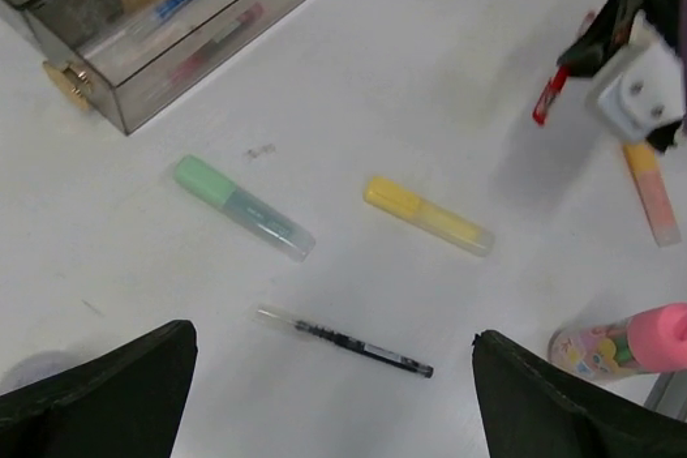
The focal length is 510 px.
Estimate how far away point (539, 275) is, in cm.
44.8
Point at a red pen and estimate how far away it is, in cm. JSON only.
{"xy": [553, 89], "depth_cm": 43.3}
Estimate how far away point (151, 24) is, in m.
0.422
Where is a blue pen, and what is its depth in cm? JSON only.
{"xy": [164, 11], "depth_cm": 42.6}
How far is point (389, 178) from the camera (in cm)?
43.9
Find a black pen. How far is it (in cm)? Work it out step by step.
Location: (269, 315)
Opposite edges: (257, 310), (433, 371)
Apparent span = sqrt((433 - 257)^2 + (371 - 310)^2) = 186 px
Real span ≈ 14.2 cm
Depth = focal length * real span / apparent span = 510 * 14.2 / 186 = 38.9 cm
